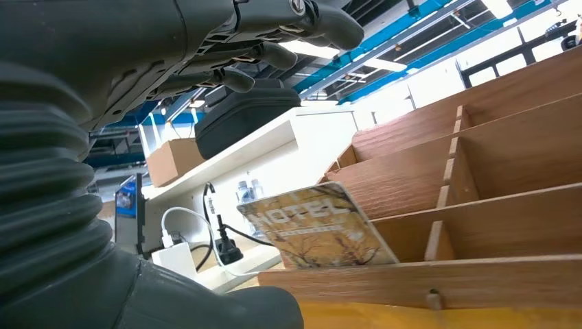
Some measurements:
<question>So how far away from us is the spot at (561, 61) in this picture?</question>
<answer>18.5 cm</answer>
